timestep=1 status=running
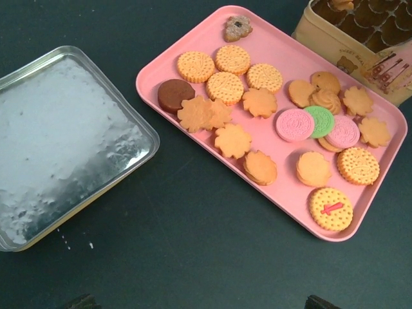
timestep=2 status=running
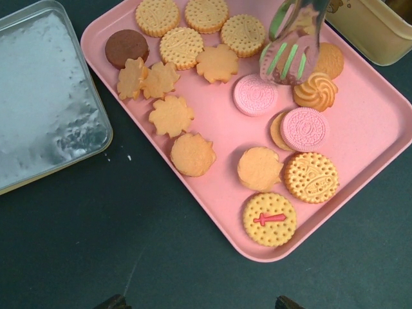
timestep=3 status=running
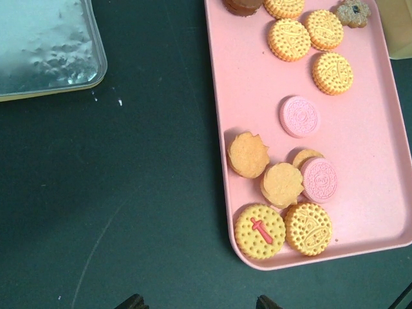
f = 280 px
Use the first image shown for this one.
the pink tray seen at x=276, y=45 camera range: 40.0 cm
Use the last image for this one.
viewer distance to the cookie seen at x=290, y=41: 29.1 cm
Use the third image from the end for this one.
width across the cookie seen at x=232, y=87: 4.7 cm
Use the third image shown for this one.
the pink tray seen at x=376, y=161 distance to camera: 30.4 cm
